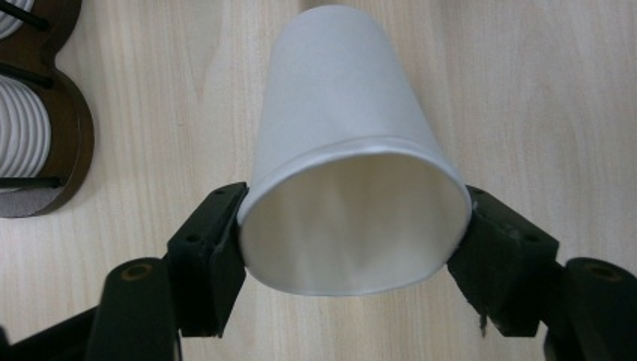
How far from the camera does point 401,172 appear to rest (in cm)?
6.9

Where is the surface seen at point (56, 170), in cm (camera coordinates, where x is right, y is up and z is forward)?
(-16.8, 0.6, 20.6)

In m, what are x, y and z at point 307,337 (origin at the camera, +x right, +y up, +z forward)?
(-0.007, -0.094, 0.195)

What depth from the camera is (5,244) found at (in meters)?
0.227

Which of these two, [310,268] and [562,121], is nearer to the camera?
[310,268]

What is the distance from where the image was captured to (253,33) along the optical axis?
19.9cm

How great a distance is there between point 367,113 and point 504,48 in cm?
15.2

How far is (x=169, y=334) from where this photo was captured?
0.160 ft

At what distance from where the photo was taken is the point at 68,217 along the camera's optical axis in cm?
21.9

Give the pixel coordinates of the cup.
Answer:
(344, 196)

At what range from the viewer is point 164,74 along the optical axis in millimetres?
207

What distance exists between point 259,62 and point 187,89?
50 mm

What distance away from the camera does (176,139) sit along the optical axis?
207 mm

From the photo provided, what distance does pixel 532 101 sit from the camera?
176mm

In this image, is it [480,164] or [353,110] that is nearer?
[353,110]

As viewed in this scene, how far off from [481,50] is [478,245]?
0.145m

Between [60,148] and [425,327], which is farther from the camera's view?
[60,148]

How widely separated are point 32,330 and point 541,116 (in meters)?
0.351
